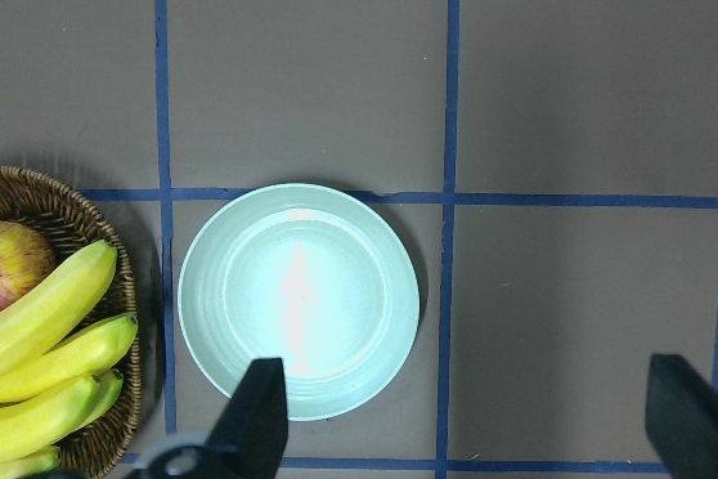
- Is the plate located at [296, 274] less than 60 cm from the gripper's fingertips? (yes/no)
- Yes
